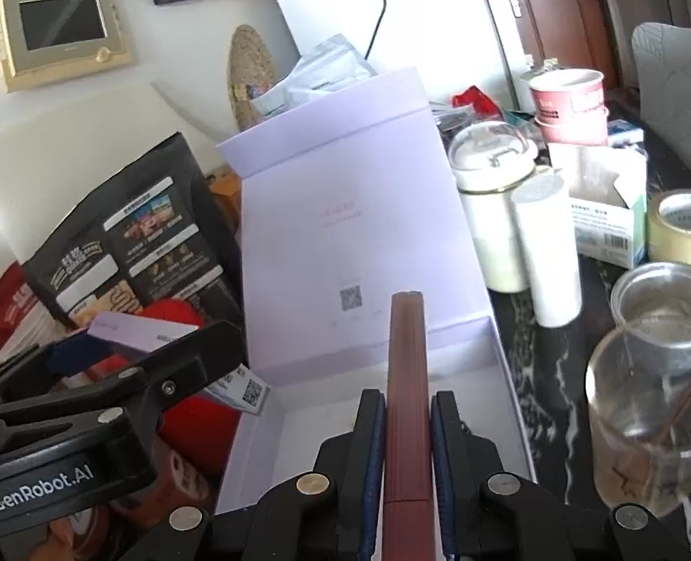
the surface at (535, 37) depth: 2.92 m
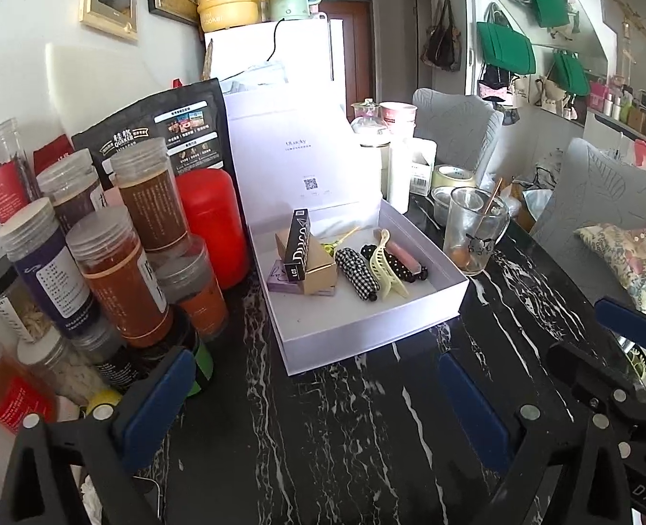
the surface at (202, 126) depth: 0.39 m
